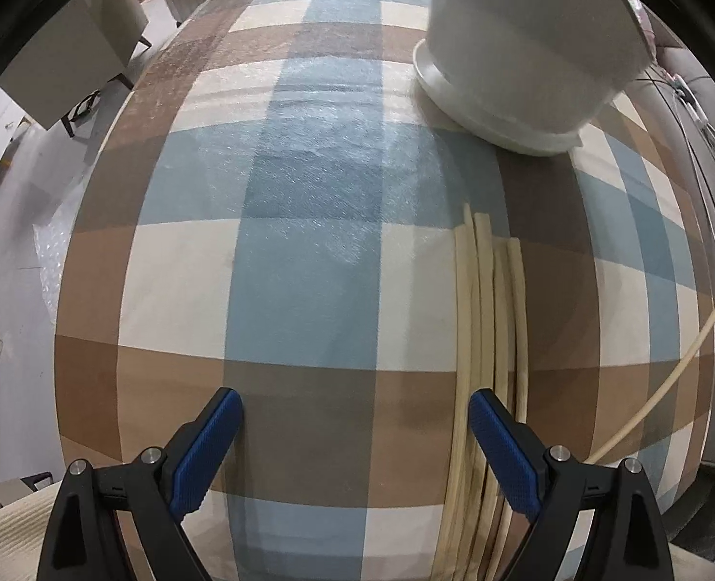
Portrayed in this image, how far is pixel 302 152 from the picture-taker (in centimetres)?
13.5

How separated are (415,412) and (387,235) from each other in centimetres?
7.6

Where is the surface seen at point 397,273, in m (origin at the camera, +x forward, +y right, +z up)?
(0.125, 0.017, 0.007)

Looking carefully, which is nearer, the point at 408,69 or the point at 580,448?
the point at 580,448

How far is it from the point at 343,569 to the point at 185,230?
182 millimetres

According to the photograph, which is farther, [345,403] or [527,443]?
[345,403]

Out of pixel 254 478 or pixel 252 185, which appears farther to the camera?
pixel 252 185

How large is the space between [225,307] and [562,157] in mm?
216

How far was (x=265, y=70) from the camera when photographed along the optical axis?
0.148m

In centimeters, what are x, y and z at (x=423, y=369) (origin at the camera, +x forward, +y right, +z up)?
(11.7, 2.7, -3.2)

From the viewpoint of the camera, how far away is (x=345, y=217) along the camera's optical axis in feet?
0.422

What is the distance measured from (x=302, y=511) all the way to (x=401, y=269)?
0.378 ft

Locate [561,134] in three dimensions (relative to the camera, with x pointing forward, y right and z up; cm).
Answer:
(11.5, 10.8, 8.5)

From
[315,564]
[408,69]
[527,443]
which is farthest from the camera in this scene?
[408,69]

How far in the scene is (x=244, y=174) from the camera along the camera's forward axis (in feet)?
0.430

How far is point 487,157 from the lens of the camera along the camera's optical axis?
0.141m

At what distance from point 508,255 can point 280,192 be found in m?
0.111

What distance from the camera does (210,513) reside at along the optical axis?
0.322ft

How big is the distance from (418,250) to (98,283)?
16.7 cm

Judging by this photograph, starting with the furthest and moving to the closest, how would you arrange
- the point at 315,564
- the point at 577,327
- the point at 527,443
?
the point at 577,327
the point at 315,564
the point at 527,443

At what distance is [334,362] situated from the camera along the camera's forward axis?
0.116 meters

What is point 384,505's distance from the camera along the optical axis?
0.105 metres

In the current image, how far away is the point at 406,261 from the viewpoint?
0.126 meters
